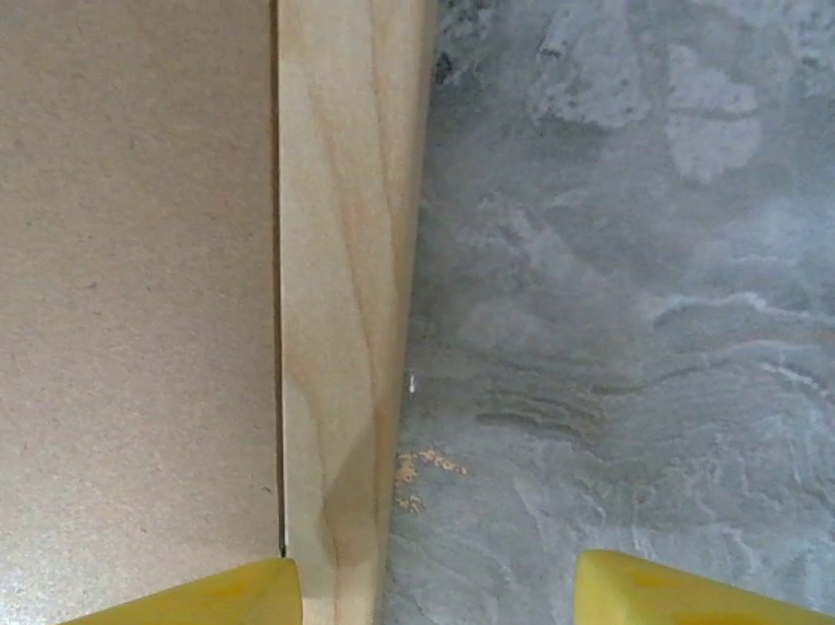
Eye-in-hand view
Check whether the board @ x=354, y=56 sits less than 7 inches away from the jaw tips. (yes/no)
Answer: yes
